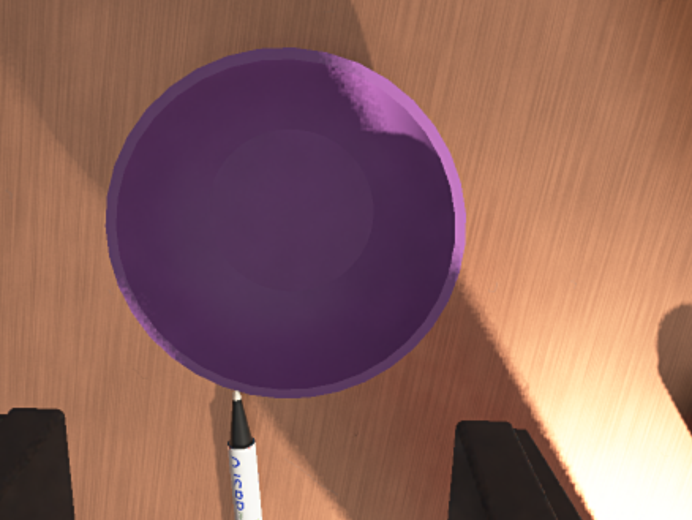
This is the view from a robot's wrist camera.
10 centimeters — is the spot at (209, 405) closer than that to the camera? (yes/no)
No.

